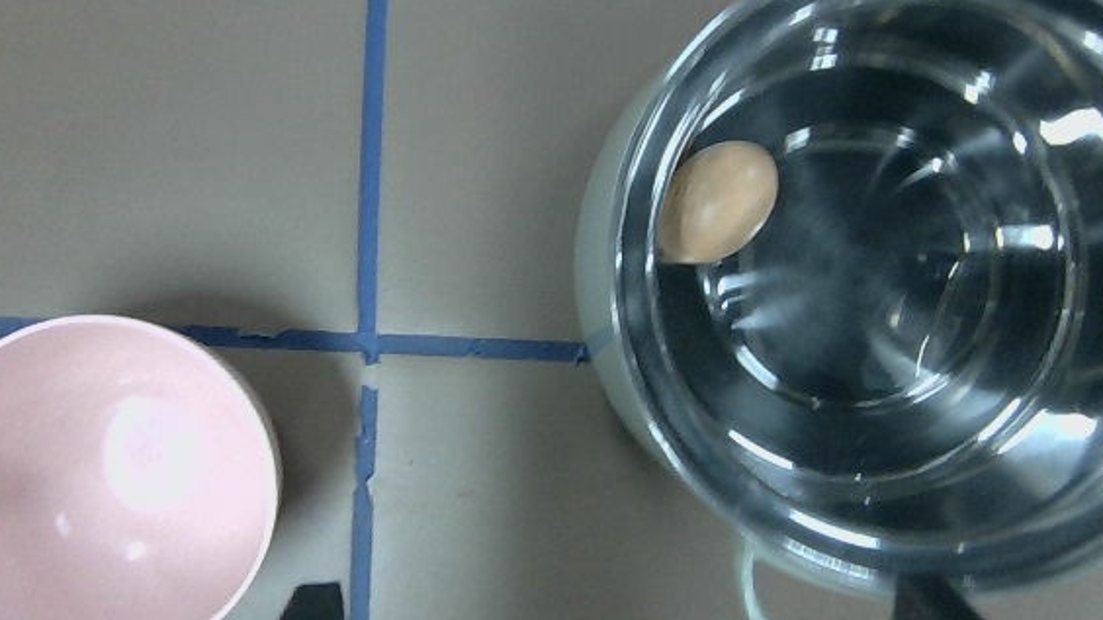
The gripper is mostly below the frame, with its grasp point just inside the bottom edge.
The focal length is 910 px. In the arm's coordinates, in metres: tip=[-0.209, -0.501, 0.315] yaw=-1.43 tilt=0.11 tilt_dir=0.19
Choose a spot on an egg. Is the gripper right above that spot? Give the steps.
Egg: pixel (722, 192)
Going straight down, the gripper lands at: (576, 387)
Offset right in the image ≈ 0.062 m
Offset up in the image ≈ 0.092 m
Image right, in the arm's axes = (cos(yaw), sin(yaw)) = (cos(-1.43), sin(-1.43)) = (0.140, -0.990)
Image up, in the arm's axes = (-sin(yaw), cos(yaw)) = (0.990, 0.140)
Move = offset right × image right + offset up × image up = 0.062 × (0.140, -0.990) + 0.092 × (0.990, 0.140) = (0.100, -0.048) m
Goal = tip + move = (-0.209, -0.501) + (0.100, -0.048) = (-0.109, -0.549) m
Length of the move = √(0.100² + (-0.048)²) = 0.111 m
Lined up (within 0.02 m)? 0.111 ≥ 0.02, so no
